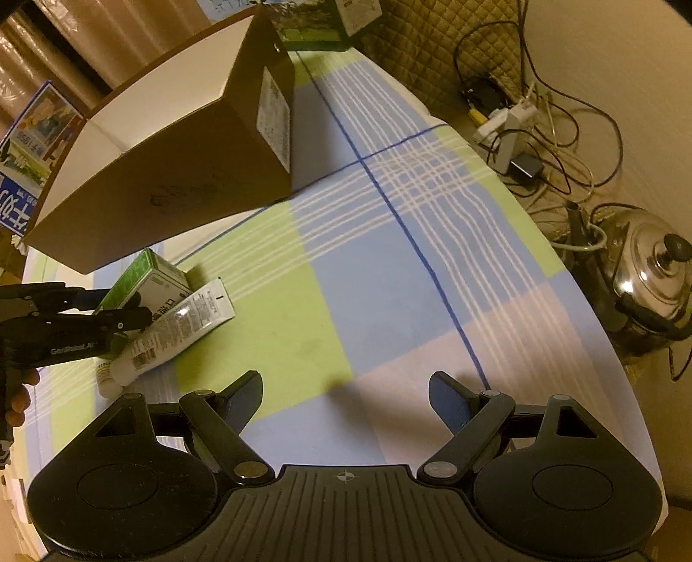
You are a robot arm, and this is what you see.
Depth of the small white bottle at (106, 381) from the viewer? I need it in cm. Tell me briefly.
About 24.3 centimetres from the camera.
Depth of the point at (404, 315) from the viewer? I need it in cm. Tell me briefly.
About 21.1 centimetres from the camera.
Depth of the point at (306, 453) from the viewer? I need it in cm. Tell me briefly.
About 19.5 centimetres from the camera.
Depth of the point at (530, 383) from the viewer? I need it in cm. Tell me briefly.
About 17.1 centimetres from the camera.
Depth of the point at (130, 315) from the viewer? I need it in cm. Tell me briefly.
About 22.1 centimetres from the camera.
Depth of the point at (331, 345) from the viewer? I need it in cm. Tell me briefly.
About 21.8 centimetres from the camera.
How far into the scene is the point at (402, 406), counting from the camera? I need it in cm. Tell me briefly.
Roughly 19.0 centimetres.
